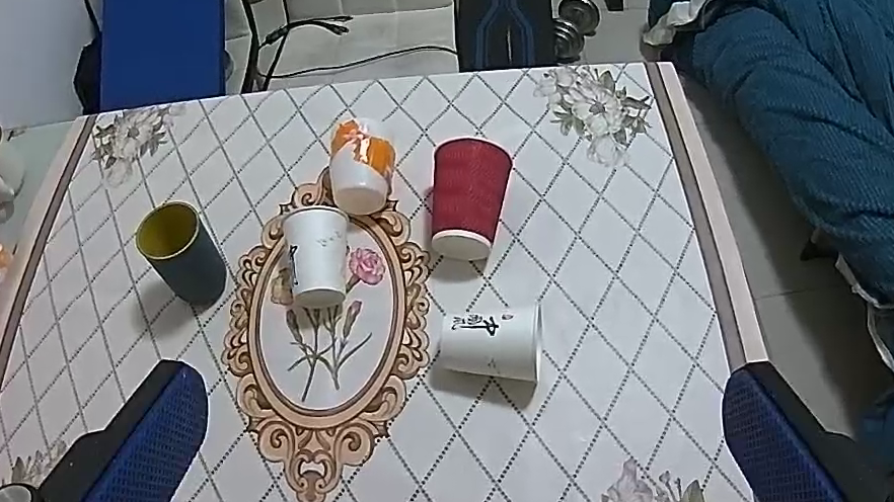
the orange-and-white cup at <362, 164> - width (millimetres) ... 71
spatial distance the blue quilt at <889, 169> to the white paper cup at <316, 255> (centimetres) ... 119
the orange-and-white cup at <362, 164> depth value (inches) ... 27
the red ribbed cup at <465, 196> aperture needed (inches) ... 3
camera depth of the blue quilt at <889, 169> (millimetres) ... 1128
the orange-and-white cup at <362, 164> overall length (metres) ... 0.10
